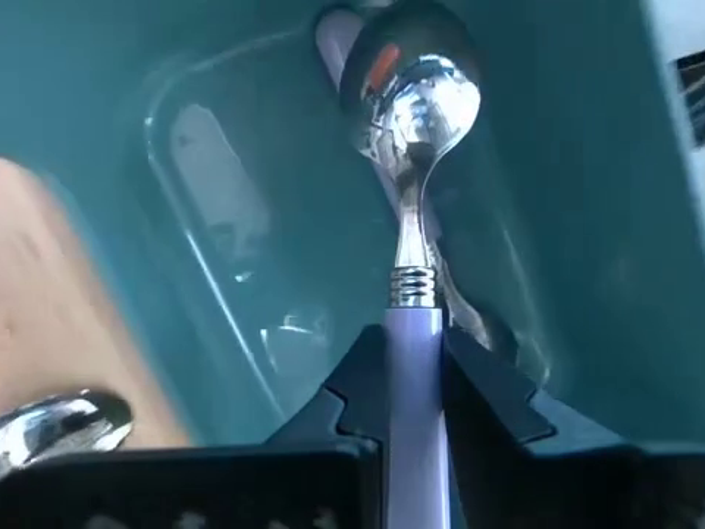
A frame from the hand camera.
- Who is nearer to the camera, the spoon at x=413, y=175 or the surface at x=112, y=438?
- That would be the spoon at x=413, y=175.
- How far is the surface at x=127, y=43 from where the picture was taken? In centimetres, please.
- That's 13.2 cm.
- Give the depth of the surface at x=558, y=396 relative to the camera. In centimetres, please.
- Roughly 18.7 cm from the viewpoint.
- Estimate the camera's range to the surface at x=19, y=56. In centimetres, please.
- The camera is 10.2 cm from the surface at x=19, y=56.
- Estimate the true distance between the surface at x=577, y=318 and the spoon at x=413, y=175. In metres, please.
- 0.102 m or so.
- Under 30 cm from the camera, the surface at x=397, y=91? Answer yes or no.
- yes
